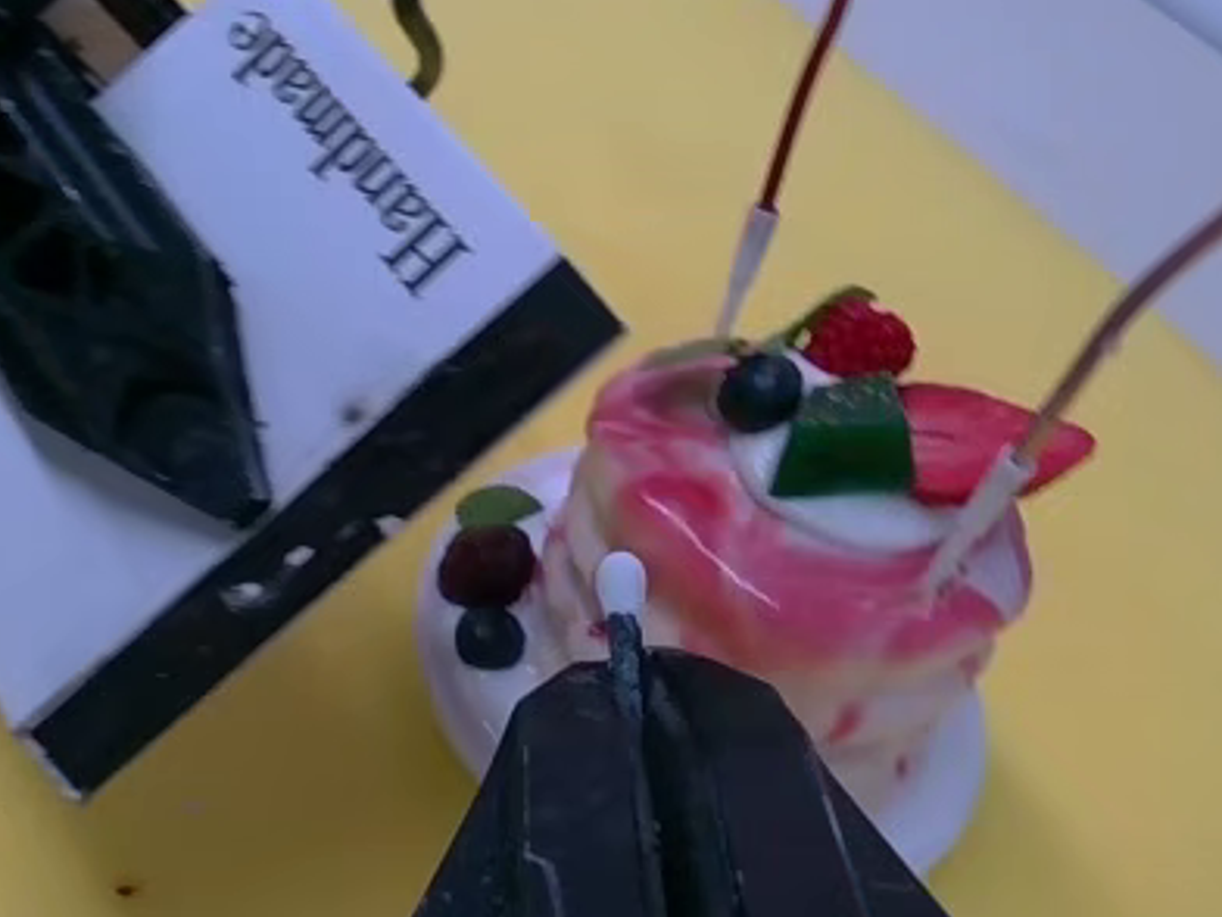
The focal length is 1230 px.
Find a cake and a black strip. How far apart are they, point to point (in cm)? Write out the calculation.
Cake: at (784, 478), depth ≈ 20.4 cm
Black strip: at (547, 335), depth ≈ 13.8 cm
Offset across the image ≈ 4.2 cm
Depth offset = 20.4 - 13.8 = 6.6 cm
Straight-line distance = √(offset across the image² + depth offset²) = √(4.2² + 6.6²) = 7.8 cm
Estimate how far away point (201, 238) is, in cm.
14.7
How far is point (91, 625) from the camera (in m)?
0.142
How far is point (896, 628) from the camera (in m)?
0.202
